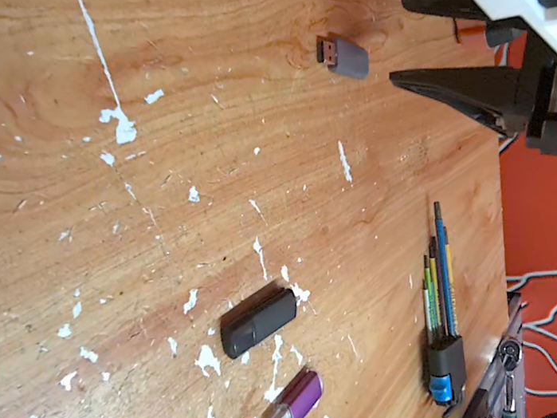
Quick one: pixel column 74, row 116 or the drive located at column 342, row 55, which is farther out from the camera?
the drive located at column 342, row 55
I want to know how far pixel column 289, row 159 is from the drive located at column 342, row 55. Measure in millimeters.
77 millimeters
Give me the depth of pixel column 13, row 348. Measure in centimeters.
17.5 centimeters
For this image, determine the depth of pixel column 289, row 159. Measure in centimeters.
30.3 centimeters
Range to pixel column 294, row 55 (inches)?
12.1 inches
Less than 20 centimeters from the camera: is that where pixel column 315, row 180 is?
no
